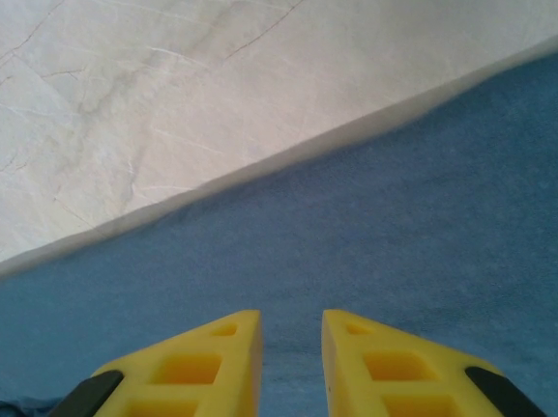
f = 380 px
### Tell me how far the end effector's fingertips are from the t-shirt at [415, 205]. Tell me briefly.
It measures 72 millimeters.

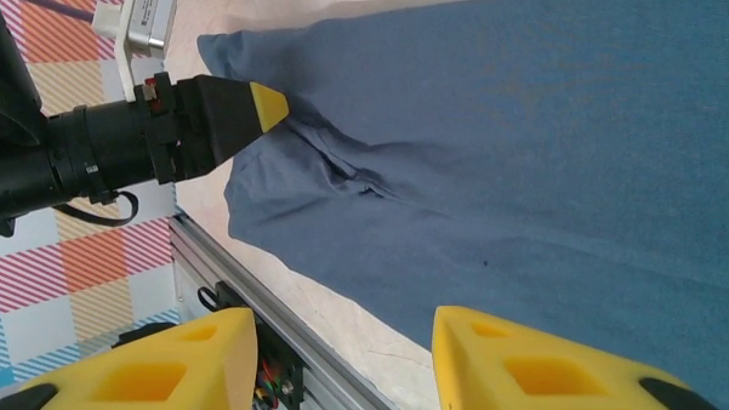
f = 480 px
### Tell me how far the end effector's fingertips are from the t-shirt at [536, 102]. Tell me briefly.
It measures 173 millimeters.

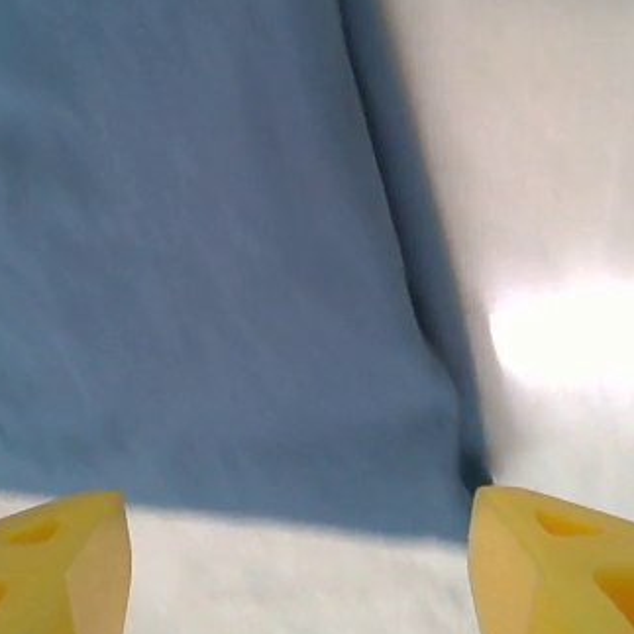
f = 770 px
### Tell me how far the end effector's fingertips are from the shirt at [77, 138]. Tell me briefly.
It measures 128 millimeters.

